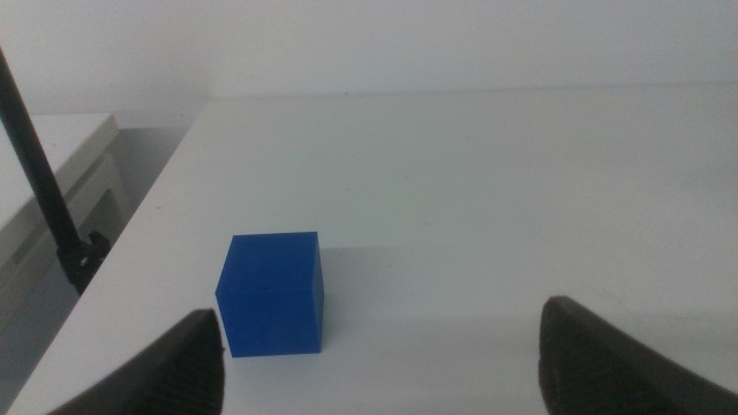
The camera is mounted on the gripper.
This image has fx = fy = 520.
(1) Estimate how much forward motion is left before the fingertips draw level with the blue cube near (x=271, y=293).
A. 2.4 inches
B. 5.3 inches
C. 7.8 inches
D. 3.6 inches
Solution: B
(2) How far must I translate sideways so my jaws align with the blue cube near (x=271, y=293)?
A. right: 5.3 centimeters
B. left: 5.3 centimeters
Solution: B
